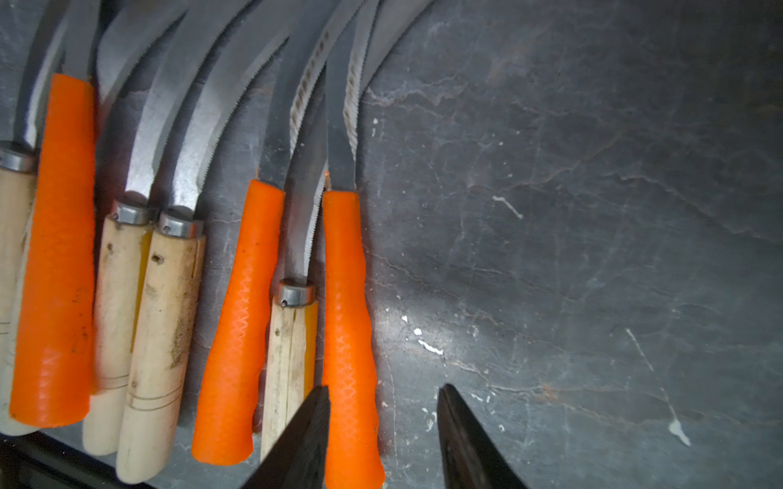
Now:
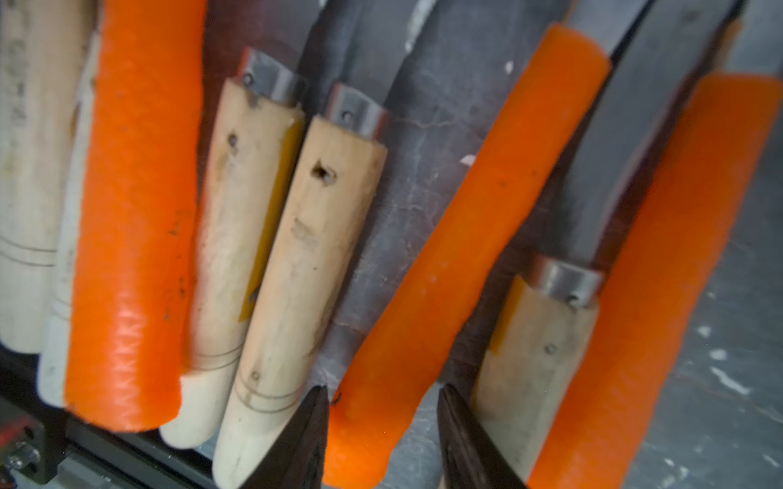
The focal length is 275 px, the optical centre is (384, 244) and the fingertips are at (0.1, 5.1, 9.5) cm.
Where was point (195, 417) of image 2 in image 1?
[106, 426]
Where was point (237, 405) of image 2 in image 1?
[127, 409]
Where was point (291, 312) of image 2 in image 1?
[150, 339]
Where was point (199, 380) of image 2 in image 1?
[105, 396]
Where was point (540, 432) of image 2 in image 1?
[283, 388]
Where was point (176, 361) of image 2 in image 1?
[84, 381]
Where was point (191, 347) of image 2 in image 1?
[96, 372]
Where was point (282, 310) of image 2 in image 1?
[144, 338]
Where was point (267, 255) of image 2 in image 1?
[139, 306]
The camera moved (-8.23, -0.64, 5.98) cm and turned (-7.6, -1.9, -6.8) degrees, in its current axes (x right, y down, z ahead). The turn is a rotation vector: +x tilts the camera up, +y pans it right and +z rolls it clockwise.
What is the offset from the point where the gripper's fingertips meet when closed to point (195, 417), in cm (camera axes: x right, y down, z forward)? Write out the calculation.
Match in image 1: (106, 426)
Lens distortion: small
Corrected for the turn = (106, 426) rotated by (7.6, 1.9, 6.8) degrees = (125, 344)
Parallax in y = 344 - 417 = -73 px
Pixels from centre = 344 - 244 = 100 px
Depth = (focal length * move down - pixels from centre * move ahead) / parallax = (275 * (-0.64) - 100 * 5.98) / (-73) = (-176 - 598) / (-73) = -774 / (-73) = 10.6 cm
Right of the camera ~ -7.3 cm
Down from the camera ~ 6.2 cm
Offset = (right, down, depth) - fingertips = (-7.3, 6.2, 10.6) - (0.1, 5.1, 9.5) = (-7.4, 1.1, 1.1) cm
Would the fingertips close on that exact spot? no
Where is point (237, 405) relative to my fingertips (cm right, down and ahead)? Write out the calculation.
Match in image 1: (127, 409)
Lens distortion: small
Corrected for the turn = (127, 409) rotated by (7.6, 1.9, 6.8) degrees = (144, 331)
Parallax in x = 144 - 237 = -93 px
Pixels from centre = 144 - 384 = -240 px
Depth = (focal length * move right - pixels from centre * move ahead) / parallax = (275 * (-8.23) - (-240) * 5.98) / (-93) = (-2263.25 - (-1435.2)) / (-93) = -828.05 / (-93) = 8.9 cm
Right of the camera ~ -4.7 cm
Down from the camera ~ 4.8 cm
Offset = (right, down, depth) - fingertips = (-4.7, 4.8, 8.9) - (0.1, 5.1, 9.5) = (-4.8, -0.3, -0.6) cm
Would the fingertips close on that exact spot? maybe
